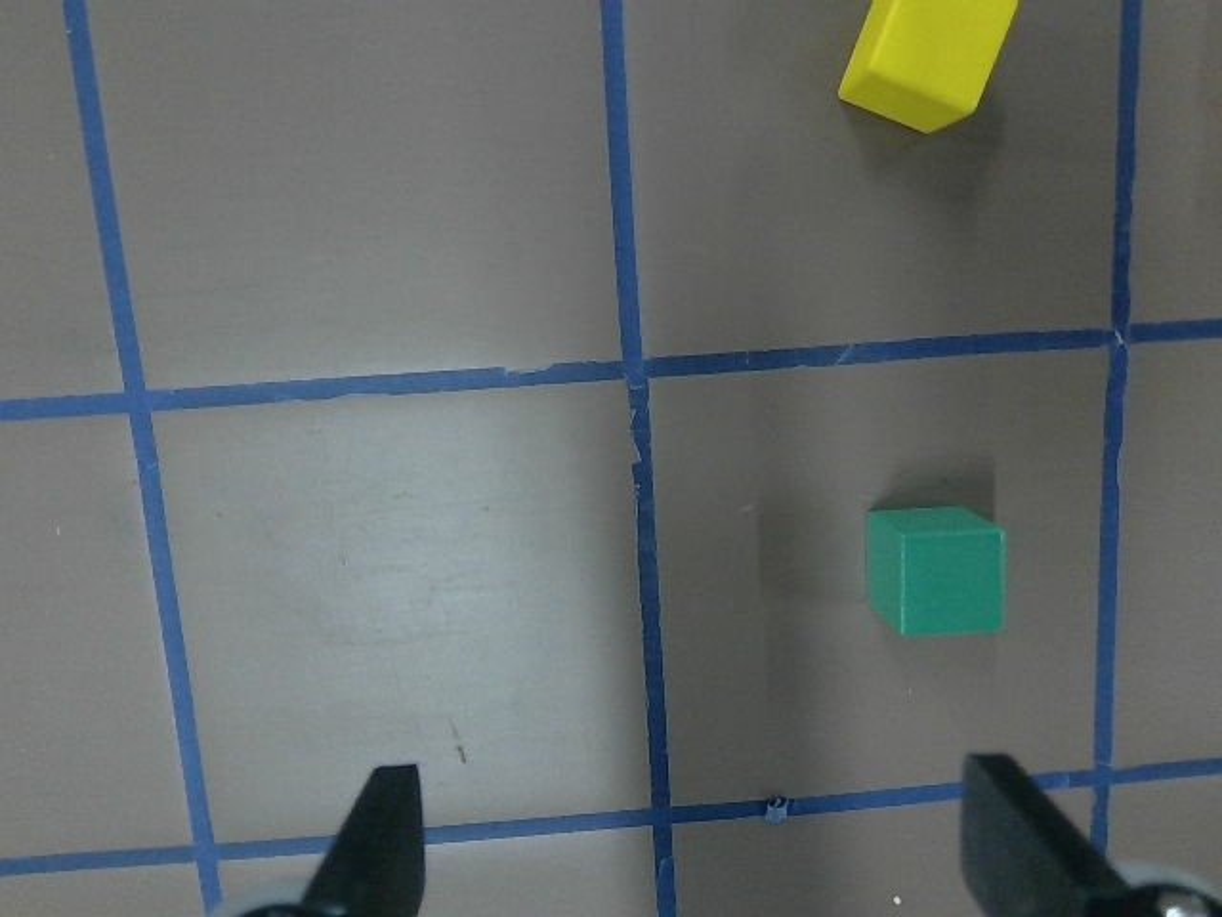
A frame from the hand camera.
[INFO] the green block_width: 65 mm
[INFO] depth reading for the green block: 405 mm
